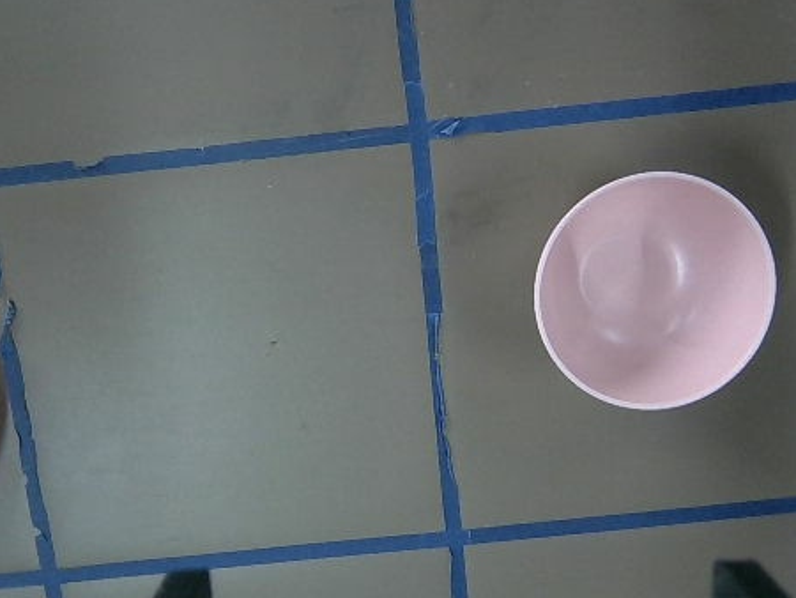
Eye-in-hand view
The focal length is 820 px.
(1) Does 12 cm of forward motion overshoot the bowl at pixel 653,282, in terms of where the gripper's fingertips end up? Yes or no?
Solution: No
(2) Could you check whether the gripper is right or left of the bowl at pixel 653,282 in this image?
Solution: left
